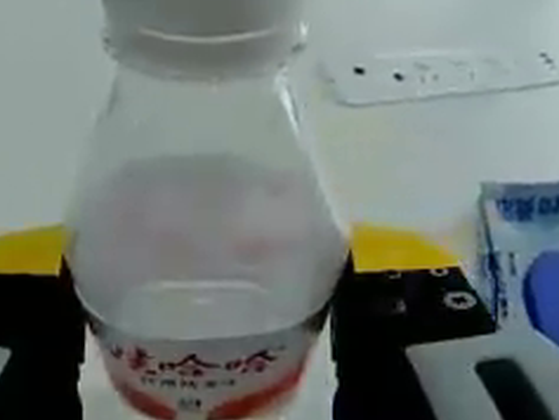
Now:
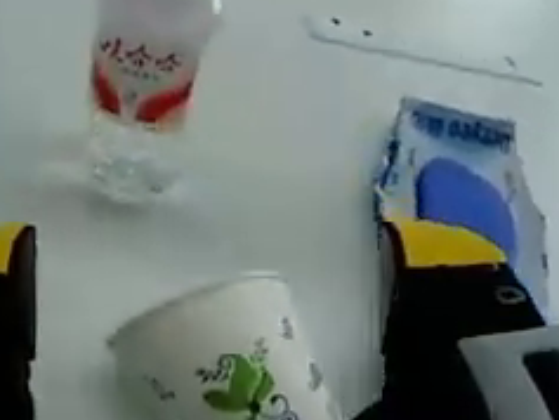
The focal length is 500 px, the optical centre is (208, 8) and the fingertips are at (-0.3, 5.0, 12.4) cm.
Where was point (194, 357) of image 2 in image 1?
out of view
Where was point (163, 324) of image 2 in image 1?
out of view
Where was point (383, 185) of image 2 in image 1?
[496, 318]
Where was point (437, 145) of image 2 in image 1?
[530, 232]
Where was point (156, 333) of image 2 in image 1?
out of view
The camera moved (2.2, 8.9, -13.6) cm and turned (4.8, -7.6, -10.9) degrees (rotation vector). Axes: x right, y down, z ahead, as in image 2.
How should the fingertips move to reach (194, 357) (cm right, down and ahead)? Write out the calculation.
Match in image 1: out of view, so can't triangulate
Depth ≈ 13.0 cm
Right of the camera ≈ -0.4 cm
Down from the camera ≈ 11.0 cm
From the fingertips = (right, down, depth) − fingertips = (-0.4, 11.0, 13.0) − (-0.3, 5.0, 12.4) = (-0.1, 6.0, 0.6) cm
Between the fingers? no
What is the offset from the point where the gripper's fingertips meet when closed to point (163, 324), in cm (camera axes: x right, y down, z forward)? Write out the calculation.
Match in image 1: out of view, so can't triangulate
Depth ≈ 13.9 cm
Right of the camera ≈ -1.5 cm
Down from the camera ≈ 10.3 cm
From the fingertips = (right, down, depth) − fingertips = (-1.5, 10.3, 13.9) − (-0.3, 5.0, 12.4) = (-1.2, 5.3, 1.5) cm
Between the fingers? no
